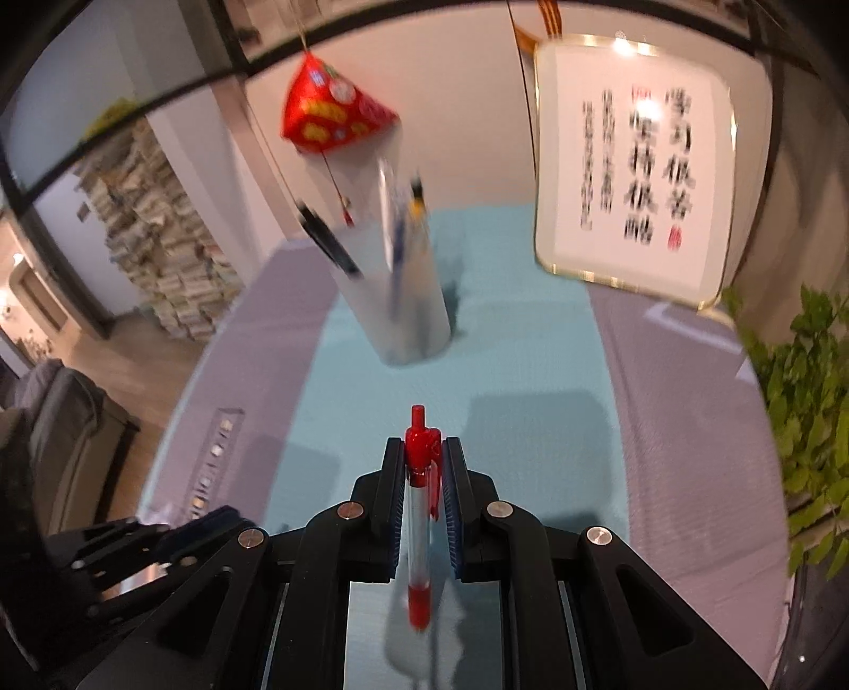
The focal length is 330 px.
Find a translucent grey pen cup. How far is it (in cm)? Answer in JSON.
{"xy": [399, 310], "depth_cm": 21.7}
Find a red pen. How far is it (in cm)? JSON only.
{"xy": [423, 444], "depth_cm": 11.7}
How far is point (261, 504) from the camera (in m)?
0.21
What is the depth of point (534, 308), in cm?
27.1
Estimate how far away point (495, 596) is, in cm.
14.8
